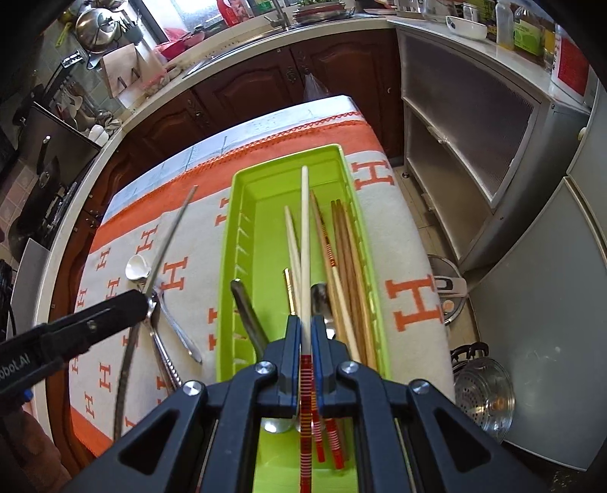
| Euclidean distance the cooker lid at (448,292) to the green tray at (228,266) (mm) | 655 |
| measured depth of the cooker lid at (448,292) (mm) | 602 |
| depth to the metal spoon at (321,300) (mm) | 182 |
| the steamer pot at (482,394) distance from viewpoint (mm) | 387 |
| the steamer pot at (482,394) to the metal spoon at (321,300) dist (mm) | 582 |
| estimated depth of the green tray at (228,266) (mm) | 189 |
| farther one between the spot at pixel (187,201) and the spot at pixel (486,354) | spot at pixel (486,354) |
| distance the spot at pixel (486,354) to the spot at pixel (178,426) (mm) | 685 |
